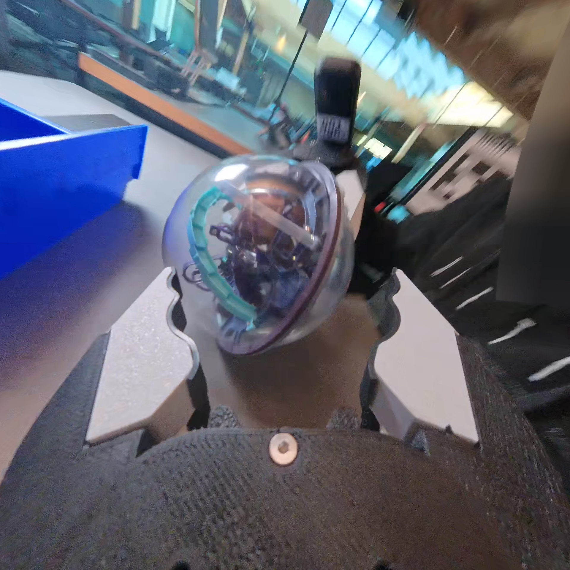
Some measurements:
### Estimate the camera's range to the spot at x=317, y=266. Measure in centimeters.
13.5 cm

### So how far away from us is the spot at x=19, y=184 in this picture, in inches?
6.0 in

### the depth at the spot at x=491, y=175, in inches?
27.0 in

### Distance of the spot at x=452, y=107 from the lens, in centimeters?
484.3 cm

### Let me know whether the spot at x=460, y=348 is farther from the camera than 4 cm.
Yes

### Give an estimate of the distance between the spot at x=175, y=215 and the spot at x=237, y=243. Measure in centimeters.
5.3 cm

